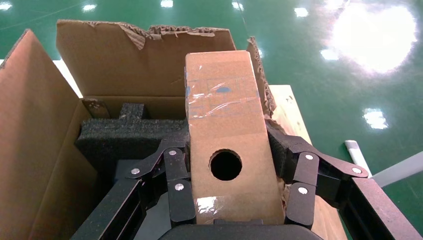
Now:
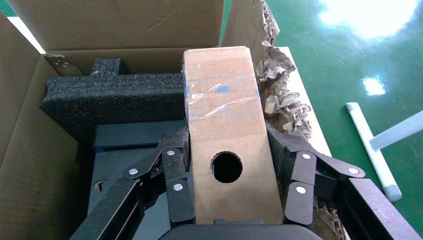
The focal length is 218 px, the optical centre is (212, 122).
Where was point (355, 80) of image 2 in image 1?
[354, 118]
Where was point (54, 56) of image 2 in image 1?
[89, 100]
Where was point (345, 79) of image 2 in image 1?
[344, 117]
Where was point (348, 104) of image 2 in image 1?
[347, 141]
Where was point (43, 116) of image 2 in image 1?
[75, 151]
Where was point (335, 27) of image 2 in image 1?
[335, 68]
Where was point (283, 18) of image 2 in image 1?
[286, 57]
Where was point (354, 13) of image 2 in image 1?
[352, 55]
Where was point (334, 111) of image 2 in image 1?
[334, 147]
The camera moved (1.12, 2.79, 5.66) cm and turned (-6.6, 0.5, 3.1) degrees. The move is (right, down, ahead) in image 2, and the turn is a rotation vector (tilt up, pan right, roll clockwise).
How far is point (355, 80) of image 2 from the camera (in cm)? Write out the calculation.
Match in image 1: (354, 118)
Lens distortion: small
With the camera's turn undone = (354, 118) rotated by (6.6, -0.5, -3.1) degrees = (352, 85)
Shift in y = 85 - 80 = 5 px, too small to triangulate
Depth ≈ 139.2 cm
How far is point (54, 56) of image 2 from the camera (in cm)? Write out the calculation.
Match in image 1: (89, 100)
Lens distortion: small
With the camera's turn undone = (89, 100) rotated by (6.6, -0.5, -3.1) degrees = (83, 81)
Shift in x = 83 - 54 = 29 px
Pixels from centre = 83 - 212 = -129 px
Depth = (focal length × move right - pixels from centre × move ahead) / shift = (218 × 1.12 - (-129) × 5.66) / 29 = (244.16 - (-730.14)) / 29 = 974.3 / 29 = 33.6 cm
